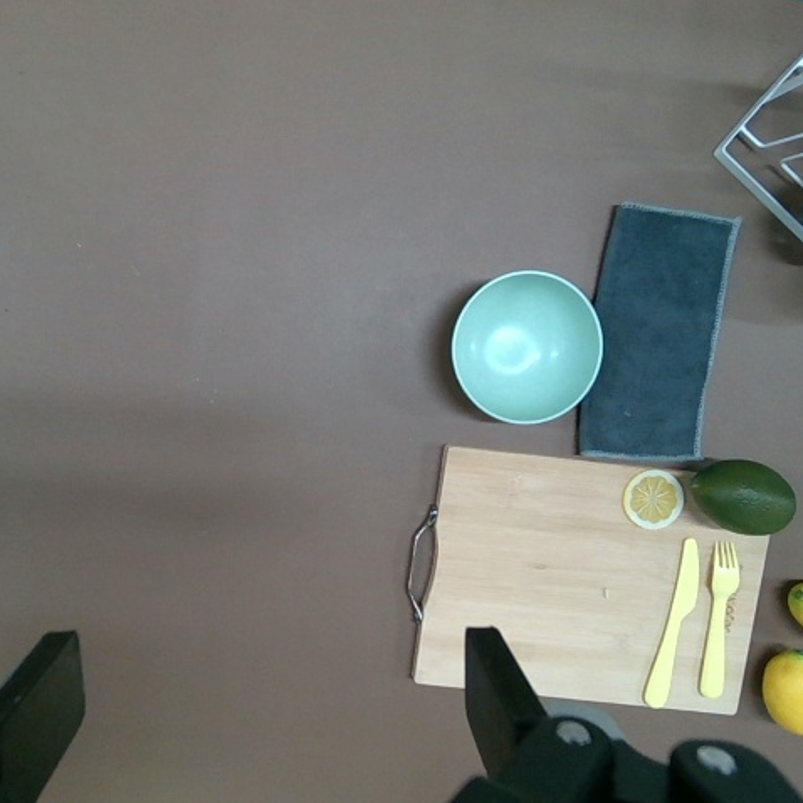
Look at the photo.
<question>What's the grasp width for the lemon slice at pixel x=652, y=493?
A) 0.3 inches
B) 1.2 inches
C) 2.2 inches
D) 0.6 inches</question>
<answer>C) 2.2 inches</answer>
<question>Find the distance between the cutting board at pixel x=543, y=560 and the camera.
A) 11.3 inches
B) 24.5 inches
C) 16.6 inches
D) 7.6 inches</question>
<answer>B) 24.5 inches</answer>
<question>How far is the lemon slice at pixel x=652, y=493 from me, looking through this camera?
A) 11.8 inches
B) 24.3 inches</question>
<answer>B) 24.3 inches</answer>
